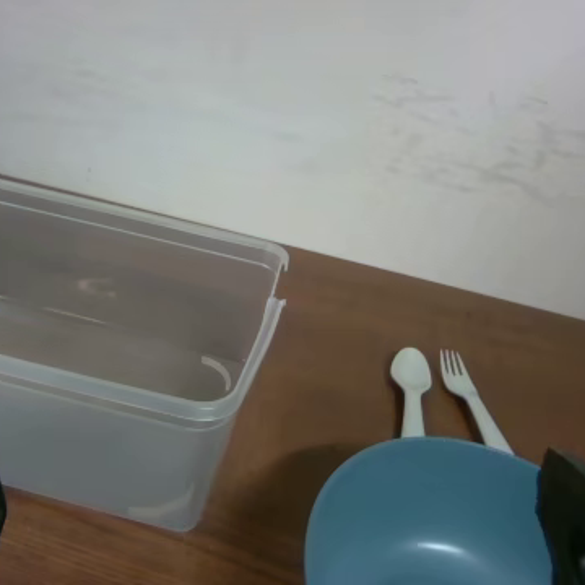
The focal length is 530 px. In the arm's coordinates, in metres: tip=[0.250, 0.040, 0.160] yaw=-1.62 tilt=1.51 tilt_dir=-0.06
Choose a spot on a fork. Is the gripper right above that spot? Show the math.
Fork: pixel (459, 382)
Where the gripper would land: below the image
Offset right in the image ≈ 0.195 m
Offset up in the image ≈ 0.274 m
Image right, in the arm's axes = (cos(yaw), sin(yaw)) = (cos(-1.62), sin(-1.62)) = (-0.049, -0.999)
Image up, in the arm's axes = (-sin(yaw), cos(yaw)) = (0.999, -0.049)
Move = offset right · image right + offset up · image up = 0.195 · (-0.049, -0.999) + 0.274 · (0.999, -0.049) = (0.264, -0.208) m
Target = tip + move = (0.250, 0.040) + (0.264, -0.208) = (0.514, -0.168) m
Distance to move = √(0.264² + (-0.208)²) = 0.336 m
Lined up (within 0.02 m)? 0.336 ≥ 0.02, so no
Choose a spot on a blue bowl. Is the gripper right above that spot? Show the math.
Blue bowl: pixel (421, 519)
Where the gripper would land: below the image
Offset right in the image ≈ 0.116 m
Offset up in the image ≈ 0.124 m
Image right, in the arm's axes = (cos(yaw), sin(yaw)) = (cos(-1.62), sin(-1.62)) = (-0.049, -0.999)
Image up, in the arm's axes = (-sin(yaw), cos(yaw)) = (0.999, -0.049)
Move = offset right · image right + offset up · image up = 0.116 · (-0.049, -0.999) + 0.124 · (0.999, -0.049) = (0.118, -0.122) m
Target = tip + move = (0.250, 0.040) + (0.118, -0.122) = (0.368, -0.082) m
Distance to move = √(0.118² + (-0.122)²) = 0.170 m
Lined up (within 0.02 m)? 0.170 ≥ 0.02, so no
